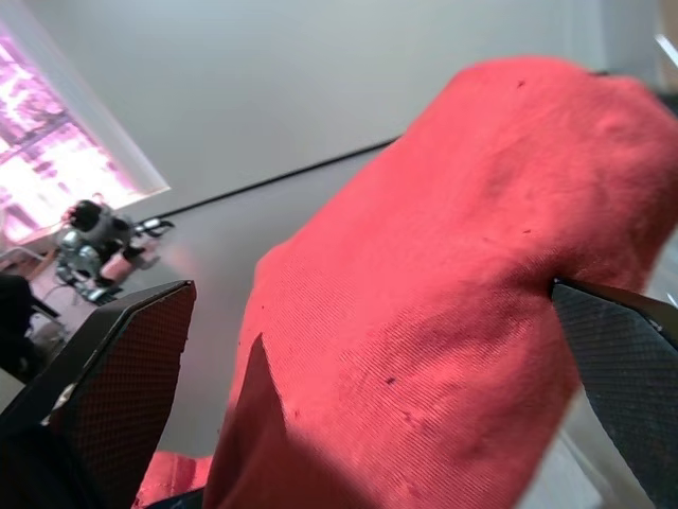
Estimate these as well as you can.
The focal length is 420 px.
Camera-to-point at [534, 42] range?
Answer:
142 cm.
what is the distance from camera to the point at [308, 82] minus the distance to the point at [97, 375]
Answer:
170 cm.
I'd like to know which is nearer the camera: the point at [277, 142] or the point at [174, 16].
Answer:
The point at [174, 16].
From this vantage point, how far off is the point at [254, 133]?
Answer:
204 cm.
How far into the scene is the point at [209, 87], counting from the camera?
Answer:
191 cm.
